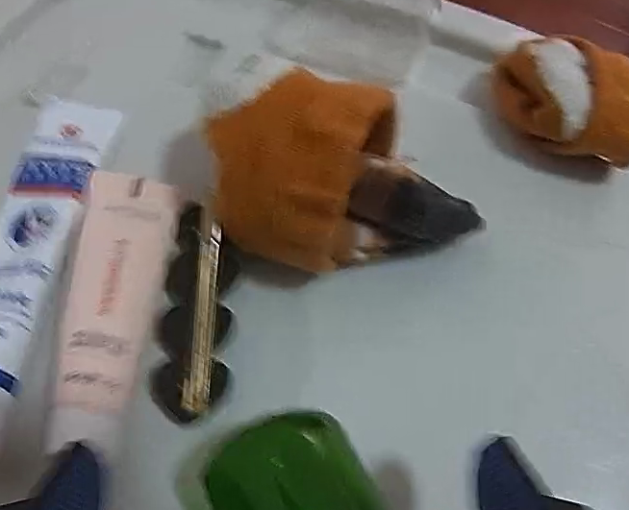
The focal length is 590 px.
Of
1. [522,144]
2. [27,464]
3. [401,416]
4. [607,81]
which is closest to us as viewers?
[27,464]

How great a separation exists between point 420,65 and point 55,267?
0.149 m

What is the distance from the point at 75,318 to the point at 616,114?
0.167 m

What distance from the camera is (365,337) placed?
0.157 metres

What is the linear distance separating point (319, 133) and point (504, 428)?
0.292ft

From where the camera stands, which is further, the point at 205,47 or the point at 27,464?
the point at 205,47

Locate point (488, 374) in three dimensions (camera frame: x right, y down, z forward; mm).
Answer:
(48, 32, 155)

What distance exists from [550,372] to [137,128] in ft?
0.487

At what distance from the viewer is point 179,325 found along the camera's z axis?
14.3cm

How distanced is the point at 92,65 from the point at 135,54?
1.6 cm

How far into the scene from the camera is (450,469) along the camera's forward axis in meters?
0.140

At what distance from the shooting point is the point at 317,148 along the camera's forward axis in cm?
12.9

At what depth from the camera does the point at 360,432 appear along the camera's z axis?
142mm

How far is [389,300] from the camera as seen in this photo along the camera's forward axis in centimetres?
16.3

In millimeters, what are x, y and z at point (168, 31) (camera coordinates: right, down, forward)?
(-55, -88, 214)

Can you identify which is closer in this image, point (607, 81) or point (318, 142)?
point (318, 142)

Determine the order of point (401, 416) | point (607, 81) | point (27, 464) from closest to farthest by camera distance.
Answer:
point (27, 464) < point (401, 416) < point (607, 81)

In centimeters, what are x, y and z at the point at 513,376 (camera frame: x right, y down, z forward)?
(5.5, 3.3, 15.5)

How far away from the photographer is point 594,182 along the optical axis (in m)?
0.197

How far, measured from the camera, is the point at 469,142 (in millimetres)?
198

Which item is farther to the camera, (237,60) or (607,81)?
(237,60)

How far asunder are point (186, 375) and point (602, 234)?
142 mm

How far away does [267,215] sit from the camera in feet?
0.420
